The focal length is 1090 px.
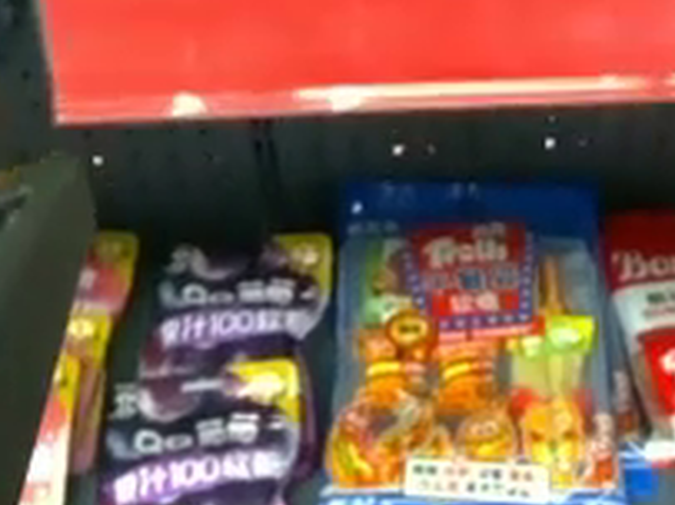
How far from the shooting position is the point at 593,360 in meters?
0.598

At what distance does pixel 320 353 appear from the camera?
2.087 ft

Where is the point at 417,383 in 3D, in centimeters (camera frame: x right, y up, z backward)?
(4.5, -7.2, -59.0)

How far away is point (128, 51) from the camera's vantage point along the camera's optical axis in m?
0.243

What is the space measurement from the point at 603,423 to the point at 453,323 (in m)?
0.100

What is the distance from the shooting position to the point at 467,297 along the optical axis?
2.044 ft

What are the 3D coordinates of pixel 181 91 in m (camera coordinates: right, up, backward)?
(-0.034, 0.036, -0.245)

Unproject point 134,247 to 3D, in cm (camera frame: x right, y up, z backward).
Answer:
(-12.4, 0.3, -69.4)

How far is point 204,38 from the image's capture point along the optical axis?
24.1 centimetres

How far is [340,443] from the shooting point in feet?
1.873

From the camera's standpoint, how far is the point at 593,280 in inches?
24.92

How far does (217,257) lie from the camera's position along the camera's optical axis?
68.4 centimetres

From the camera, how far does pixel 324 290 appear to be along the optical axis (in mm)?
658
